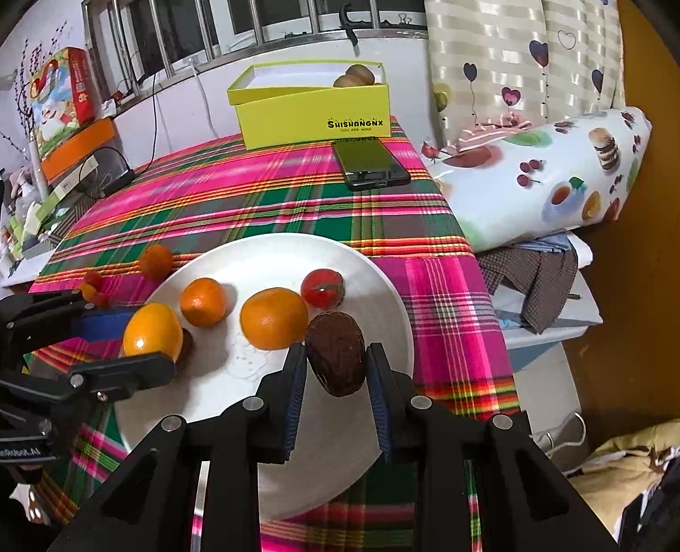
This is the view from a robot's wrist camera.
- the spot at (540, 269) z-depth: 17 inches
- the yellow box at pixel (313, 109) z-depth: 16 inches
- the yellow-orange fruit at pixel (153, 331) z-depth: 4 inches
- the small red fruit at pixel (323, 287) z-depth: 7 inches
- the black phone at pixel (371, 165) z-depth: 13 inches
